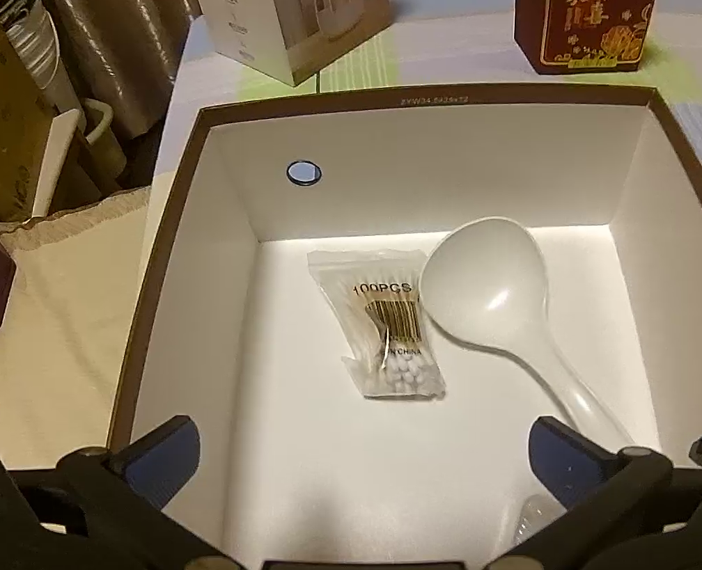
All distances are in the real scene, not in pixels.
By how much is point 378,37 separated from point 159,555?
507 mm

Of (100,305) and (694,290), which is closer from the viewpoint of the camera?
(694,290)

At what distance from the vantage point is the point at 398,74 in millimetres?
443

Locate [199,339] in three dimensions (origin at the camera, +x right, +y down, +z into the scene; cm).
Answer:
(-7.5, 2.7, 25.0)

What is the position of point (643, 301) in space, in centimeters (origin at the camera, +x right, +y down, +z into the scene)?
(17.3, 0.9, 27.3)

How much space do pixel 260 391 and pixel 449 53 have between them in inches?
13.89

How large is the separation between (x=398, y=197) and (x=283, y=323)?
105 millimetres

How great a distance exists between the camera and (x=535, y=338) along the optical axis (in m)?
0.279

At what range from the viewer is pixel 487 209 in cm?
31.7

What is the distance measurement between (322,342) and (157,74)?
148.9 centimetres

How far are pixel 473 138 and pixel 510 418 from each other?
0.155 metres

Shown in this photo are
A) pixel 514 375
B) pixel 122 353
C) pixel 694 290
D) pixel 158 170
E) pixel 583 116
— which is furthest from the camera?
pixel 122 353

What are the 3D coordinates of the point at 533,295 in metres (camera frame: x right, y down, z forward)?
(0.106, 0.006, 0.290)

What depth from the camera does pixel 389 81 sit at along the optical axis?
1.439 ft

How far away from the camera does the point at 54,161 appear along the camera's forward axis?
1034 millimetres

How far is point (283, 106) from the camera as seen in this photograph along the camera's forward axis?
261 mm

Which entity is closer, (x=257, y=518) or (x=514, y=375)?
(x=257, y=518)

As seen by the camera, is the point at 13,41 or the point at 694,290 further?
the point at 13,41

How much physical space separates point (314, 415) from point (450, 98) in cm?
18.6

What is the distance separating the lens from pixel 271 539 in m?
0.250

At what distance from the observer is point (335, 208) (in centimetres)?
32.4

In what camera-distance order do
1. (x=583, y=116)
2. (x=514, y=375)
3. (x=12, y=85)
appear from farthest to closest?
1. (x=12, y=85)
2. (x=514, y=375)
3. (x=583, y=116)

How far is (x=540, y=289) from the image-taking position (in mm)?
290
